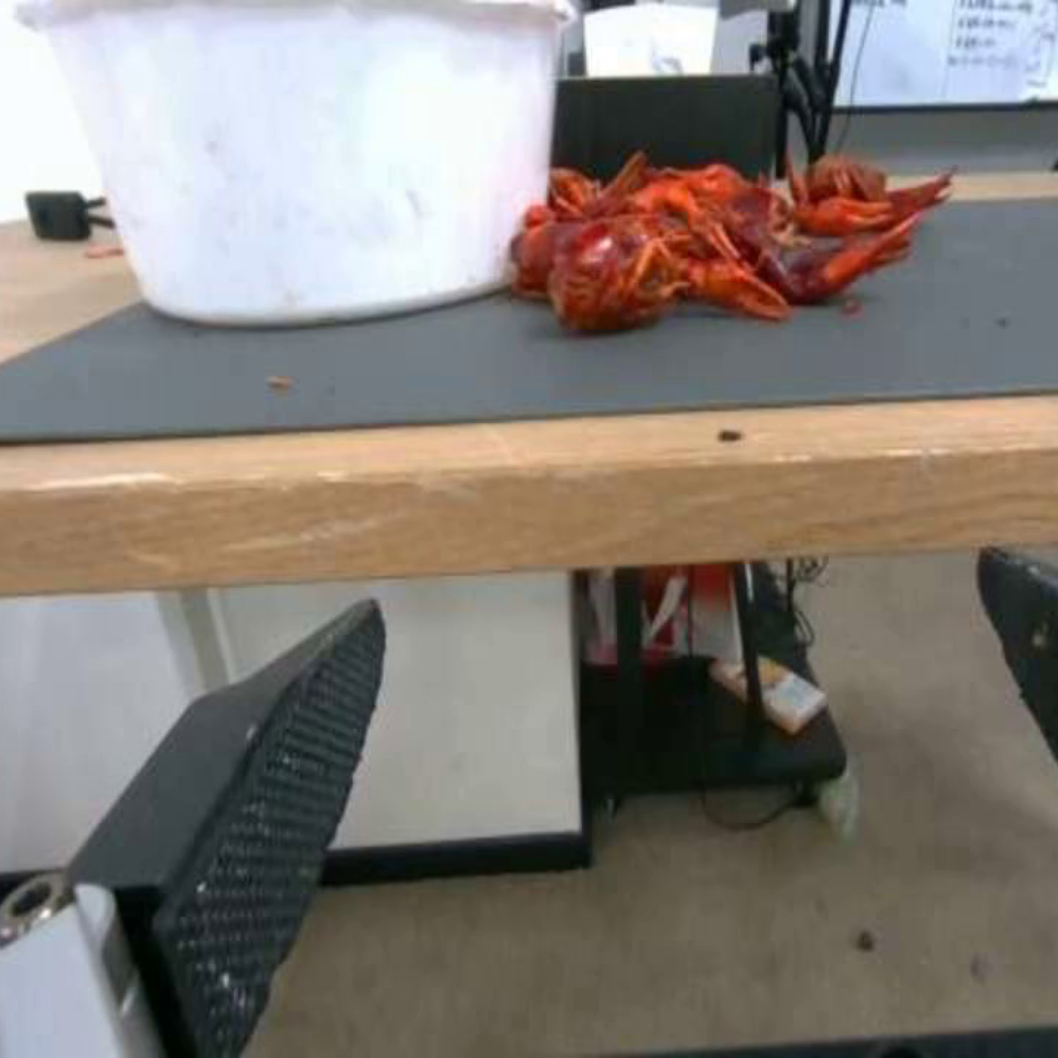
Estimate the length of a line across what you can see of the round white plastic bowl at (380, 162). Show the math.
True size ≈ 18.5 cm
Opposite edges: (99, 162), (547, 162)
Size in pixels = 547 − 99 = 448 px
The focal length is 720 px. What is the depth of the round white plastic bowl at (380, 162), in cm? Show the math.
Distance from the camera = focal length × true size ÷ size in pixels = 720 × 18.5 ÷ 448 = 29.7 cm
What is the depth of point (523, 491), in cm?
18.6
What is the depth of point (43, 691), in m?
0.98
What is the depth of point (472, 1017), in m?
0.93
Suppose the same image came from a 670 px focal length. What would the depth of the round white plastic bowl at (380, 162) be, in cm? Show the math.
Distance from the camera = focal length × true size ÷ size in pixels = 670 × 18.5 ÷ 448 = 27.7 cm
